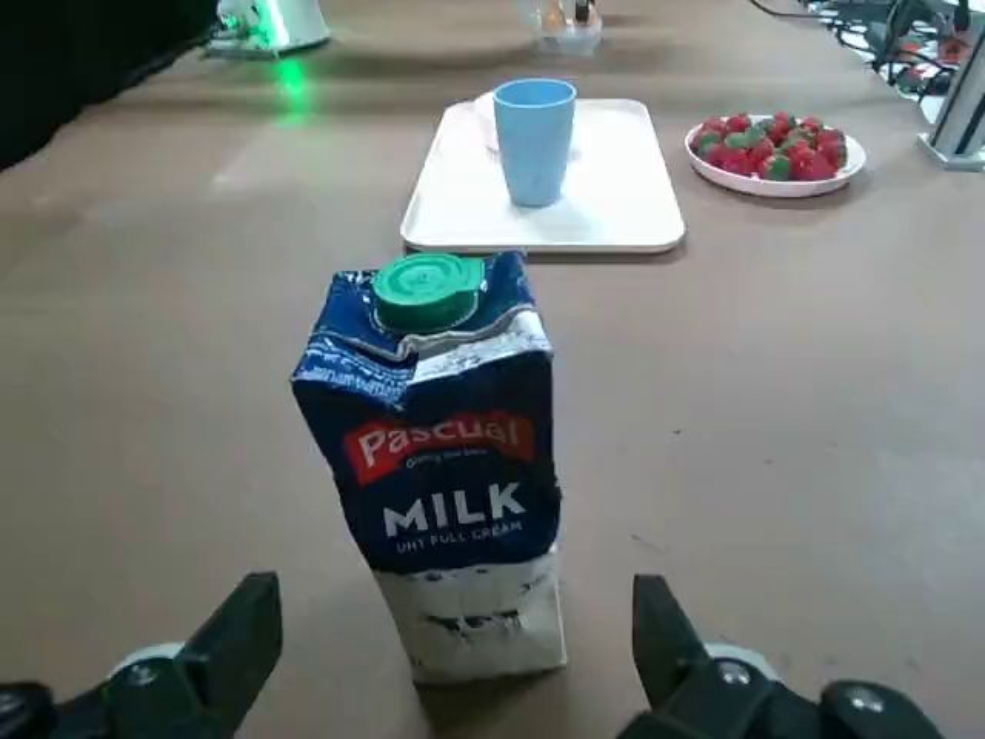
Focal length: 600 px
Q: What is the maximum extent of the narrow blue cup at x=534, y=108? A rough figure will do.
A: approx. 12 centimeters
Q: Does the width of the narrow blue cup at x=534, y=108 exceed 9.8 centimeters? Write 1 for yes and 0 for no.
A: 0
